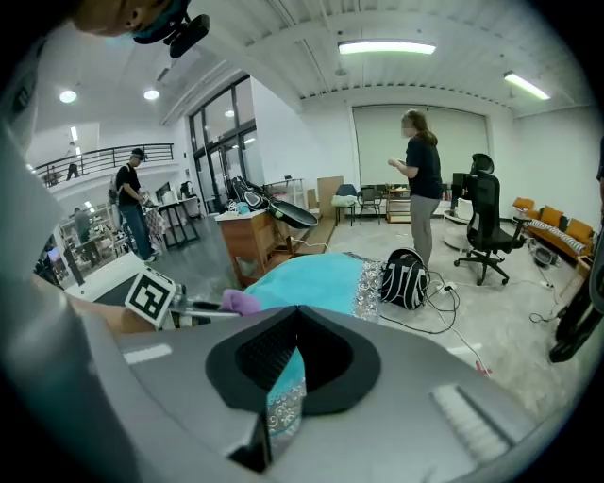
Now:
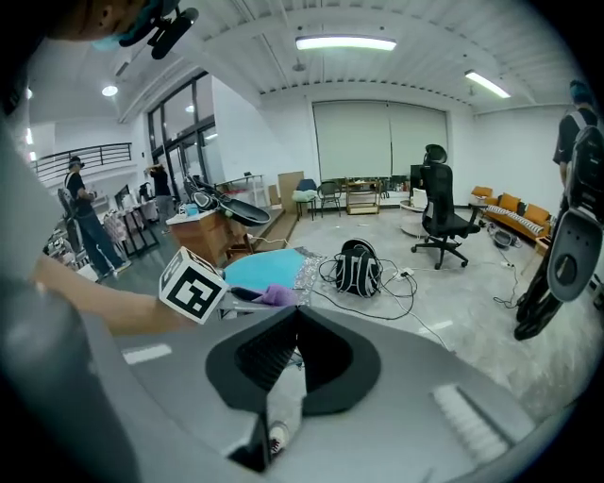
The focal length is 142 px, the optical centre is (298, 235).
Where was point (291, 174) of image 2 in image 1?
[330, 178]
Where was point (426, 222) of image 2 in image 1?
[471, 234]
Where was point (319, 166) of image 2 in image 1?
[359, 171]
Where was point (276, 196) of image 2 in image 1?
[314, 200]
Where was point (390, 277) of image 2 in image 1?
[434, 290]
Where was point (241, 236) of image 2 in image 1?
[284, 237]
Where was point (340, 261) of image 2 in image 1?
[388, 270]
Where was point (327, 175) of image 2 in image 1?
[366, 181]
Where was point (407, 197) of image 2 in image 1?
[449, 207]
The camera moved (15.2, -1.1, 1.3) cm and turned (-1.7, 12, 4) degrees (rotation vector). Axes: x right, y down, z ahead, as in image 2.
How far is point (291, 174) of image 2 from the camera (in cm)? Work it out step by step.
Match in image 1: (330, 178)
Lens distortion: small
Without the rotation = (330, 178) rotated by (1.7, -12, -4) degrees = (296, 173)
Parallax in x = 296 - 291 = 5 px, too small to triangulate
Estimated depth ≈ 309.6 cm
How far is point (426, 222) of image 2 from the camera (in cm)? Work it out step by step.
Match in image 1: (471, 234)
Lens distortion: too large to triangulate
Estimated depth ≈ 123.6 cm
